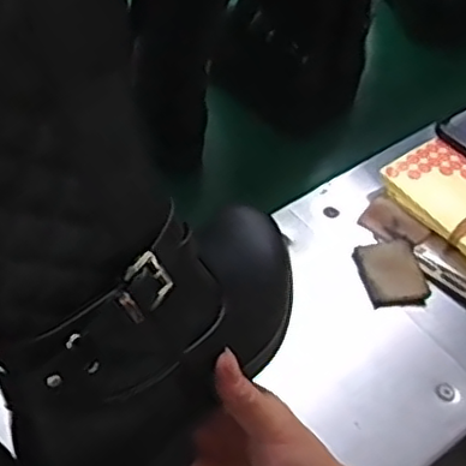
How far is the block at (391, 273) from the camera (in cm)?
64.1
